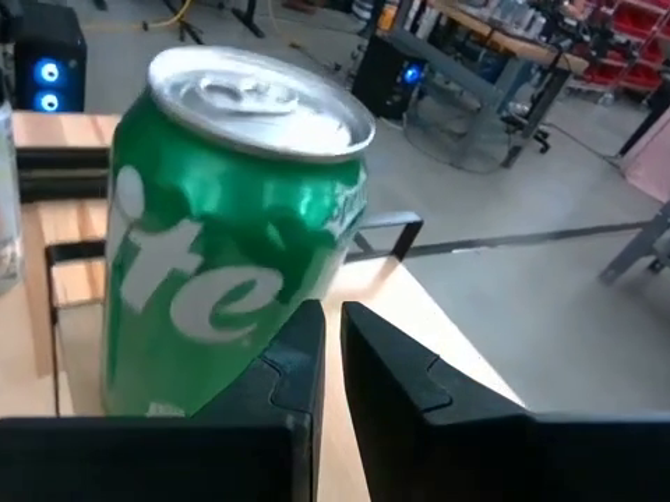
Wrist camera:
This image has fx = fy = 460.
To have my jaws aim straight at the green Sprite can located at (275,166), which way in my camera view: up or down?
up
From the camera, how far is the green Sprite can located at (275,166)? (in cm)
9.9 centimeters
What lateral offset separates the green Sprite can located at (275,166) from the gripper's fingertips? (in cm)
1.6 centimeters to the left
